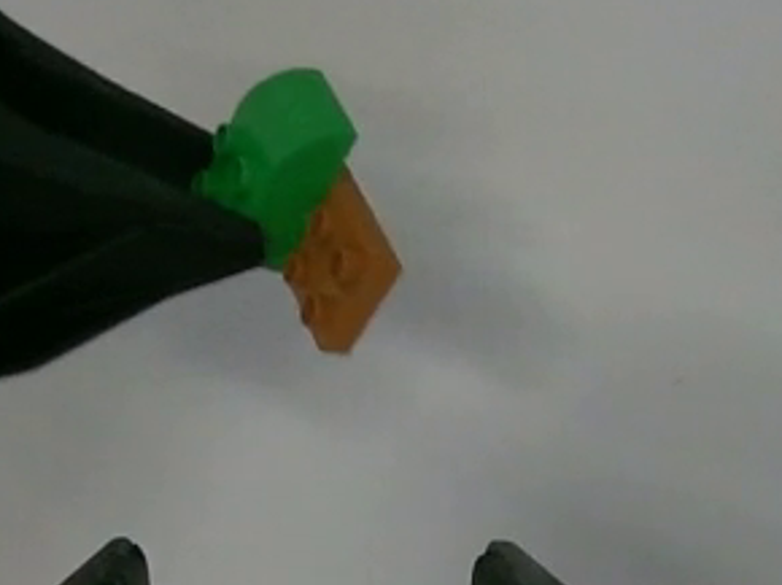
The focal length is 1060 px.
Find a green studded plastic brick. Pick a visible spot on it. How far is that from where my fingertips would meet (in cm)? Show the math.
Where the fingertips would meet: at (309, 567), depth ≈ 14.9 cm
Green studded plastic brick: at (289, 138), depth ≈ 27.3 cm
Forward = object depth − fingertip depth = 27.3 − 14.9 = 12.4 cm
Right of the fingertips ≈ -0.7 cm
Down from the fingertips ≈ -9.1 cm
Total distance = √(forward² + right² + down²) = √(12.4² + (-0.7)² + (-9.1)²) = 15.4 cm
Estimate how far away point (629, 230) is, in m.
0.386
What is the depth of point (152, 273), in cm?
27.2
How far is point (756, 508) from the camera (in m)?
0.341
